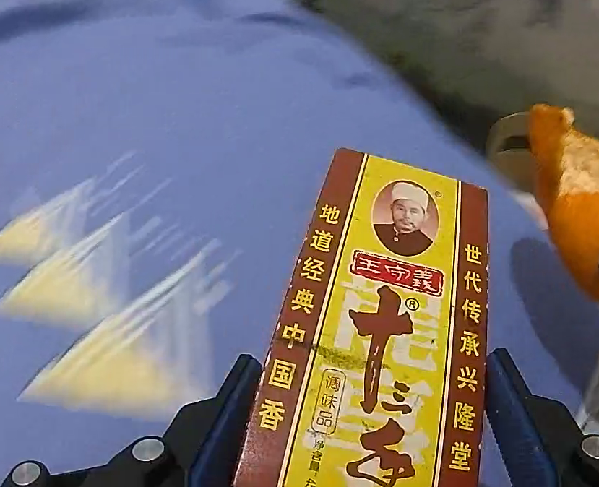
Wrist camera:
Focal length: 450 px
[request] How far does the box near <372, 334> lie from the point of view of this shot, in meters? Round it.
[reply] 0.11 metres.
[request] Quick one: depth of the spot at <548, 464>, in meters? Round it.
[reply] 0.06 metres.
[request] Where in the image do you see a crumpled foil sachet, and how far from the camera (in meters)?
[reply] I can't tell, because I don't see any crumpled foil sachet.
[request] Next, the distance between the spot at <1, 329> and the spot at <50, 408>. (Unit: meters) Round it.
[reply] 0.05 metres.
